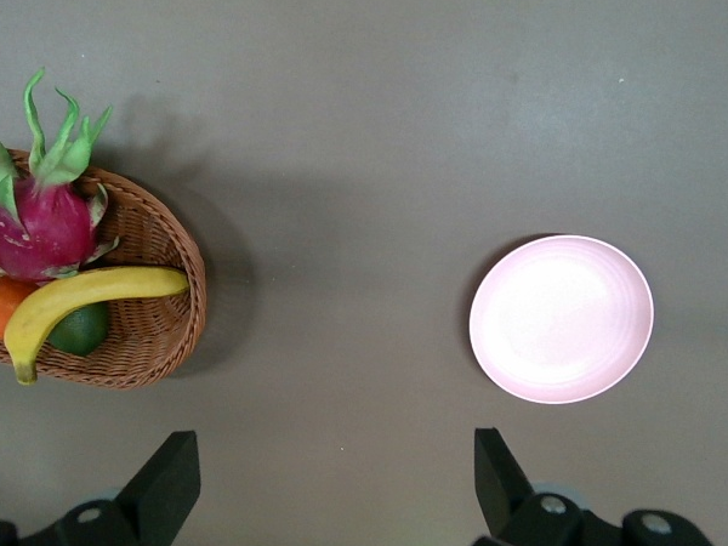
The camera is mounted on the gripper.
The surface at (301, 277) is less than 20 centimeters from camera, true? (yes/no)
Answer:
No
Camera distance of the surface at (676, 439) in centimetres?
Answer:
Looking through the camera, the surface at (676, 439) is about 55.7 centimeters away.
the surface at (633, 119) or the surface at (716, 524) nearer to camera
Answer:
In the depth comparison of the surface at (633, 119) and the surface at (716, 524), the closer one is the surface at (633, 119).
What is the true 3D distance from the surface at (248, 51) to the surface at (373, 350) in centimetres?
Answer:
Going straight from the surface at (248, 51) to the surface at (373, 350) covers 35.7 centimeters.
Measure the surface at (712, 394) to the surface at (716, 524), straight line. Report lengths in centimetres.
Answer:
Taking depth into account, the surface at (712, 394) and the surface at (716, 524) are 18.1 centimeters apart.
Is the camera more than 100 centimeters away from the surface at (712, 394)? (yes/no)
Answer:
No
